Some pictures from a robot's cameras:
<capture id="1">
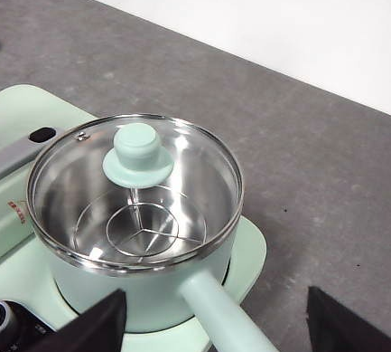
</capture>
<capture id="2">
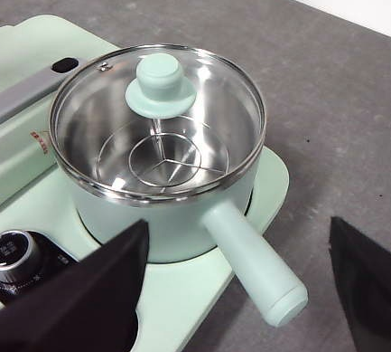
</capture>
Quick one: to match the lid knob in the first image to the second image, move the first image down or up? Up
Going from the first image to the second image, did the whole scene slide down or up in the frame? Up
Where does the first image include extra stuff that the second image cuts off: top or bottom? Top
